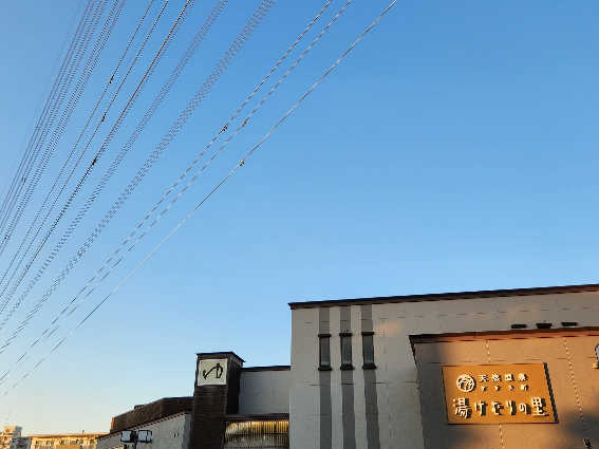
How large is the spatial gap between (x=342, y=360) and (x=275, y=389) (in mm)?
8995

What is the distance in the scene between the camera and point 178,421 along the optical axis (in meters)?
46.9

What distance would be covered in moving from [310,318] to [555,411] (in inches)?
725

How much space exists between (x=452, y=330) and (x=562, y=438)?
37.0 feet

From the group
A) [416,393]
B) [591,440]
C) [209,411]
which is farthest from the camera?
[209,411]

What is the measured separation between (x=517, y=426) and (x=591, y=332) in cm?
711

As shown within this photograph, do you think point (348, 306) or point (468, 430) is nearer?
point (468, 430)

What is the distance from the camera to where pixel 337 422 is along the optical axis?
36.4m

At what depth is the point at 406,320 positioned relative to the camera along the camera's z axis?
1524 inches

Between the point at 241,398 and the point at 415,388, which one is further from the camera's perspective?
the point at 241,398

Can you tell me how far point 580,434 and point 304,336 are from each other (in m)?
19.5

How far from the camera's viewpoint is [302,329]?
40.6 metres

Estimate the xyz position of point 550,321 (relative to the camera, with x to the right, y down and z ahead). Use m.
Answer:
(17.48, 6.77, 36.23)

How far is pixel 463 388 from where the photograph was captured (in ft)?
96.2

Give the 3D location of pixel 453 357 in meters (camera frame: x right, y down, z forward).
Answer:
(8.98, 7.76, 30.37)

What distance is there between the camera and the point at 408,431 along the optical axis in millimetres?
34775

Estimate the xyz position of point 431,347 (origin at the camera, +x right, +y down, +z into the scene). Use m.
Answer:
(7.87, 7.31, 31.04)

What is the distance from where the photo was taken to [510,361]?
29.6 meters

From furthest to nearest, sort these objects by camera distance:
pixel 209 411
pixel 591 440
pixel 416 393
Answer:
pixel 209 411, pixel 416 393, pixel 591 440

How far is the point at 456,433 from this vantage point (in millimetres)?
28287

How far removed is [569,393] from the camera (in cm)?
2806

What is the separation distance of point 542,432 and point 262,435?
2077 cm

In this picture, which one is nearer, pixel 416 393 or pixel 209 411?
pixel 416 393
